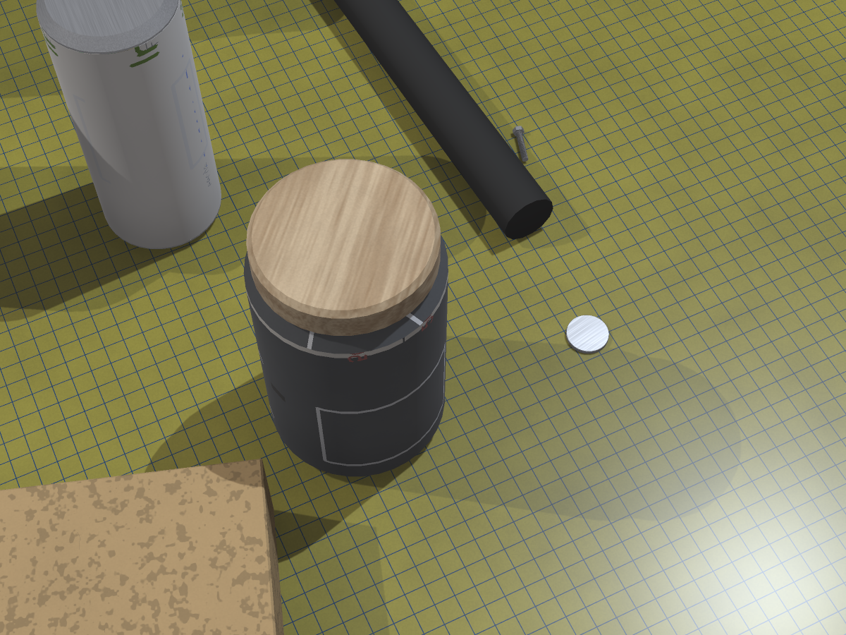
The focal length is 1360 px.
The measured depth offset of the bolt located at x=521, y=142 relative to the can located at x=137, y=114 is 10.8 cm.
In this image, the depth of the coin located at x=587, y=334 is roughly 58.2 cm.
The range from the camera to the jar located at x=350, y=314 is 44.6 cm.
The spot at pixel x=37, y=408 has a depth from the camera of 56.6 cm.
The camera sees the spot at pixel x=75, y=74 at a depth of 51.0 cm.
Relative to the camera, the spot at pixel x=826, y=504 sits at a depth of 54.3 cm.
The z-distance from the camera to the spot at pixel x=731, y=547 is 53.3 cm.
